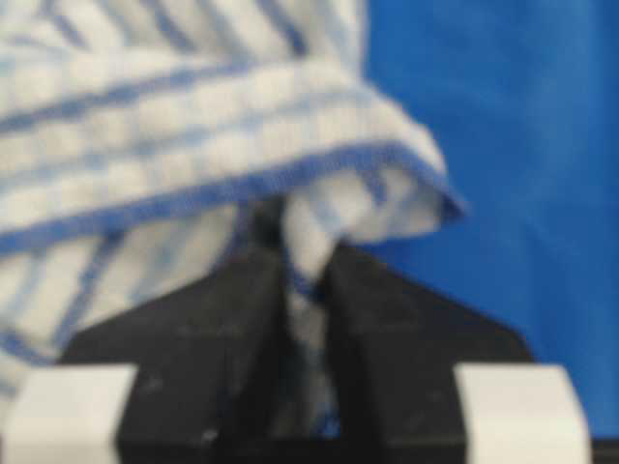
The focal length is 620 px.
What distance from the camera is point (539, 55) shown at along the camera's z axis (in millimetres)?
167

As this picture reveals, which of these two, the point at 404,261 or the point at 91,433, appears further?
the point at 404,261

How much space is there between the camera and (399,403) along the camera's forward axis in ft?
0.25

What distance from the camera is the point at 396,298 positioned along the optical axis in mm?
108

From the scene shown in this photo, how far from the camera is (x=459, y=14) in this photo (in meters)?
0.17

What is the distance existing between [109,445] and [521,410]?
4.8 cm

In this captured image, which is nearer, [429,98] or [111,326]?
[111,326]

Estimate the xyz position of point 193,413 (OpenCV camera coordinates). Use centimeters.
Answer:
(-1.3, 2.3, 7.7)

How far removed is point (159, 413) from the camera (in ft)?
0.25

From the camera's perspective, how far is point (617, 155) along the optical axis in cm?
16.6

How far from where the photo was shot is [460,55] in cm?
16.9

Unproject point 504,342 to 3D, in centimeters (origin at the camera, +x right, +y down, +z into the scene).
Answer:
(3.0, 1.7, 9.0)

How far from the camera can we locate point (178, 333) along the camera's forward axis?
0.09m

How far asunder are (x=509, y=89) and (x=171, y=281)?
10.4 cm

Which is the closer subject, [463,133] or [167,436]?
[167,436]

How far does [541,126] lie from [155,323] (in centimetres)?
12.1

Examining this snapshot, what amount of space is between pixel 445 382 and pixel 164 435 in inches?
1.43

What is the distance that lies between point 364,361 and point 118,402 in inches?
1.28

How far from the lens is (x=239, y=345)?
9.6 centimetres

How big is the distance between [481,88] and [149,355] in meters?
0.12

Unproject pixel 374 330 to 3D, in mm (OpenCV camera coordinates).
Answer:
(12, 16, 96)
